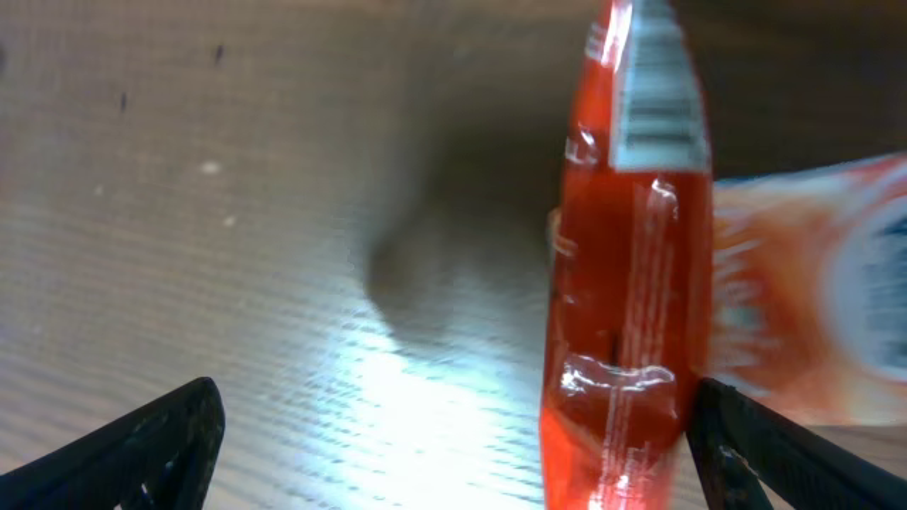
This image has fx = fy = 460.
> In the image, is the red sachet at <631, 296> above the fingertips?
Yes.
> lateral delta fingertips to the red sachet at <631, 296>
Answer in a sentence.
I need to move sideways to line up with the red sachet at <631, 296>, and the move is 0.034 metres right.
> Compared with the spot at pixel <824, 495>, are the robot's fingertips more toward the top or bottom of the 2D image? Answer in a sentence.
The robot's fingertips are closer to the top edge than the spot at pixel <824, 495>.
